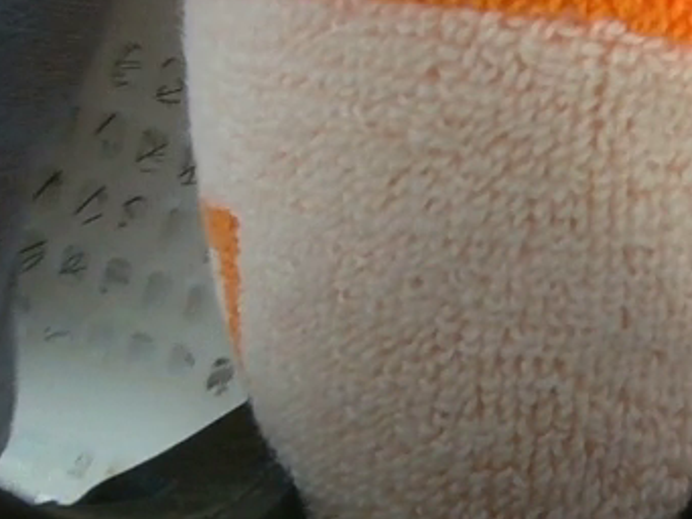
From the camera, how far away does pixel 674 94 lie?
0.063 meters

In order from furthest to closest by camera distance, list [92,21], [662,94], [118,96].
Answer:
[118,96], [92,21], [662,94]

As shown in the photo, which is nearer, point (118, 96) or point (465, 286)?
point (465, 286)

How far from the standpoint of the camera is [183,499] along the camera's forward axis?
0.077 meters

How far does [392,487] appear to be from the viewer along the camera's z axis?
3.02 inches

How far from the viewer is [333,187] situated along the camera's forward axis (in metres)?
0.071

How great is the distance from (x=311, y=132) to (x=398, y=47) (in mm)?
10

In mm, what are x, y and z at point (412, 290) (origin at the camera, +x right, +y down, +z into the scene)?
(6, 2, 70)

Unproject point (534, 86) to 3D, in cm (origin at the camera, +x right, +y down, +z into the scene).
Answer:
(1.4, -1.3, 6.3)

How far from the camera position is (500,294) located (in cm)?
6.8

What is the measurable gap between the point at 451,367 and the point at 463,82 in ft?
0.075

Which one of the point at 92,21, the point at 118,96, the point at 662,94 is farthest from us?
the point at 118,96

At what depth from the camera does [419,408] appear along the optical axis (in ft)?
0.240

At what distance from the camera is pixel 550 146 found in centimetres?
6.4

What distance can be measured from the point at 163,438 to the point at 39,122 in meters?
0.097

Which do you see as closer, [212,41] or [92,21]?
[212,41]

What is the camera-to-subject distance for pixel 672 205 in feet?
0.214

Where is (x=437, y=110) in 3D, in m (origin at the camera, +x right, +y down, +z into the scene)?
(0.007, -0.011, 0.066)

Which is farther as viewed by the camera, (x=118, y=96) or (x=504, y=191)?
(x=118, y=96)

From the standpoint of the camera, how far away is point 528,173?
2.56 inches
